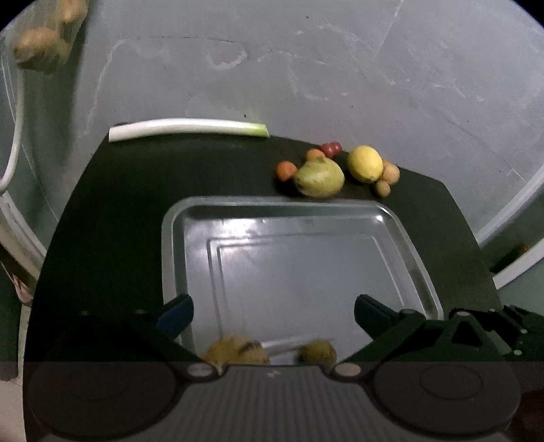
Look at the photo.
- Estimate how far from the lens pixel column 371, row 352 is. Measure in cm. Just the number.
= 7.0
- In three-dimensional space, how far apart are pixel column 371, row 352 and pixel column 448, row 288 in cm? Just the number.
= 32.9
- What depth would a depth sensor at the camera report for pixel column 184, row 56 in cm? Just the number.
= 25.1
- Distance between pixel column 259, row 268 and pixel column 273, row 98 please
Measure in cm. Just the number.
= 24.3
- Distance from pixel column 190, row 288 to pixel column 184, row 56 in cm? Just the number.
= 28.3
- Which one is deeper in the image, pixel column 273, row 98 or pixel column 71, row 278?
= pixel column 273, row 98
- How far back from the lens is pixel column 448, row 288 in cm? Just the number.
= 30.7
